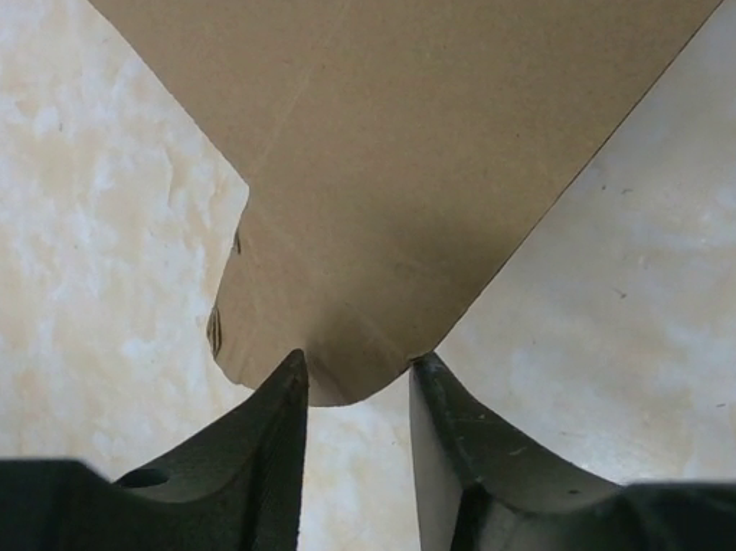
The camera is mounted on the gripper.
- the point at <79, 123> observed depth: 32.0 cm
- depth to the point at <79, 212>: 32.7 cm
- camera-to-point at <448, 361> distance: 22.1 cm
- the point at <141, 371>/the point at <483, 230> closer to camera: the point at <483, 230>
- the point at <2, 49> z-depth: 35.2 cm
